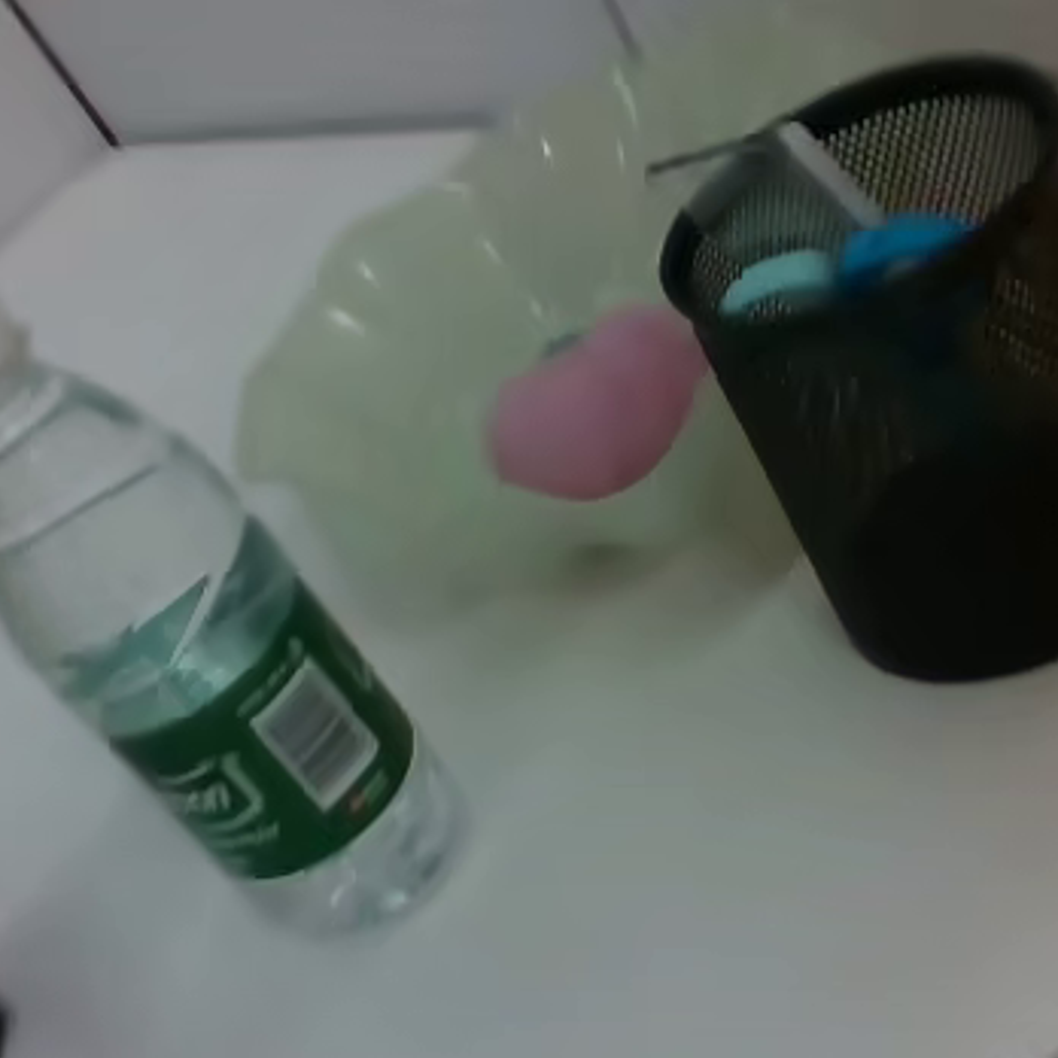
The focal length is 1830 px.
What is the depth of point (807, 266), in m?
0.345
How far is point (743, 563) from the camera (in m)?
0.481
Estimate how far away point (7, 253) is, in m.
0.947
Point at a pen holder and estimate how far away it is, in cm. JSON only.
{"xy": [947, 427], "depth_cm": 36.1}
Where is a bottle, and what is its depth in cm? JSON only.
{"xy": [144, 594], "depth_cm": 38.7}
